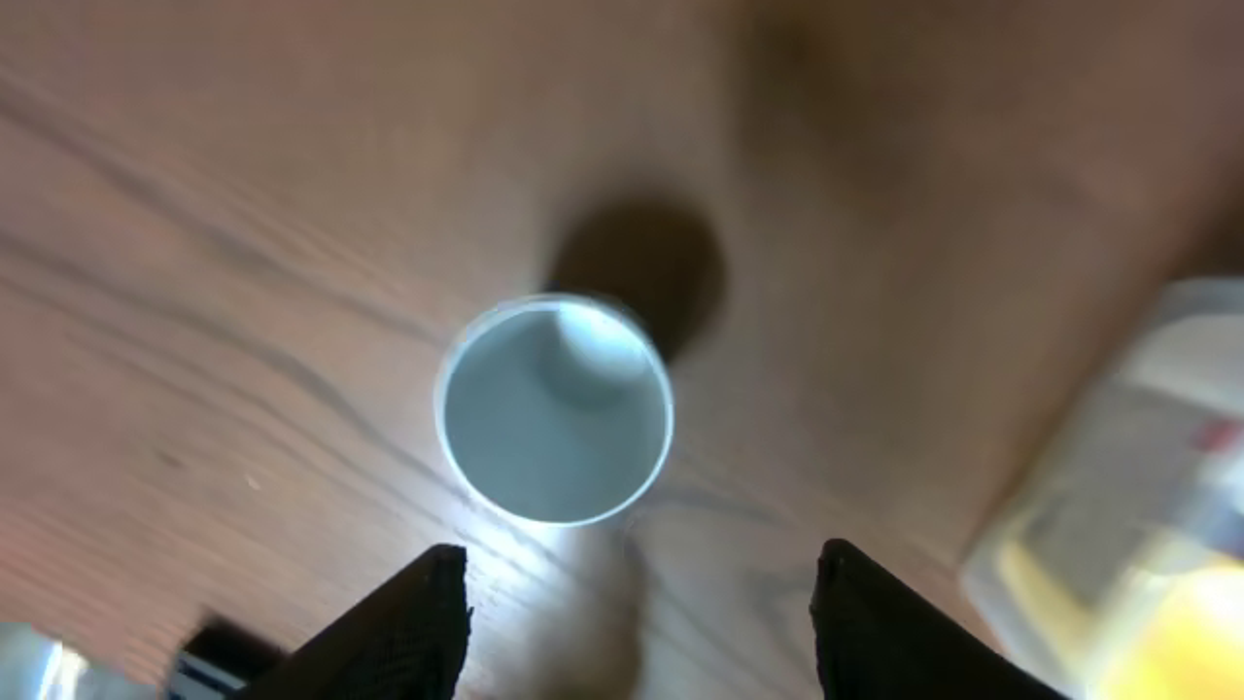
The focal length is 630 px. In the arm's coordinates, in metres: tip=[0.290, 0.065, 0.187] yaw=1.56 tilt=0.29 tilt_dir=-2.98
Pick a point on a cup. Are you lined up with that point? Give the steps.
Cup: pixel (554, 397)
Going straight down, the gripper lands at: (646, 352)
Error right in the image ≈ -0.041 m
Error up in the image ≈ -0.021 m
Image right, in the arm's axes = (cos(yaw), sin(yaw)) = (cos(1.56), sin(1.56)) = (0.011, 1.000)
Image up, in the arm's axes = (-sin(yaw), cos(yaw)) = (-1.000, 0.011)
Move = error right · image right + error up · image up = -0.041 · (0.011, 1.000) + (-0.021) · (-1.000, 0.011) = (0.021, -0.041) m
New position = tip + move = (0.290, 0.065) + (0.021, -0.041) = (0.311, 0.024) m
Length of the move = √(0.021² + (-0.041)²) = 0.046 m
Lined up (within 0.02 m)? 0.046 ≥ 0.02, so no
